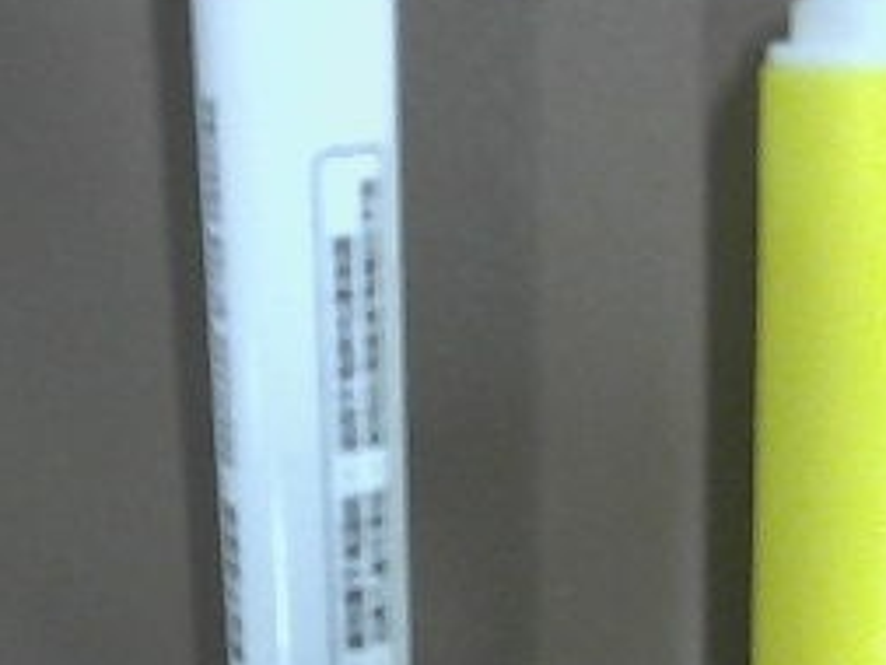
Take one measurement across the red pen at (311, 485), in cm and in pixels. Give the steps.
Actual size: about 1.5 cm
Edges: (220, 487), (405, 483)
Apparent size = sqrt((405 - 220)^2 + (487 - 483)^2) = 185 px
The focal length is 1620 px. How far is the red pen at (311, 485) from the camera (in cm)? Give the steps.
Depth = focal length * actual size / apparent size = 1620 * 1.5 / 185 = 13.1 cm
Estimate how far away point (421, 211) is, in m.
0.136
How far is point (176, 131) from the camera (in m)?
0.135
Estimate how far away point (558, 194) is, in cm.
13.6
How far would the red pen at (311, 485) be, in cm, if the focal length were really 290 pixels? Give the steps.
Depth = focal length * actual size / apparent size = 290 * 1.5 / 185 = 2.4 cm
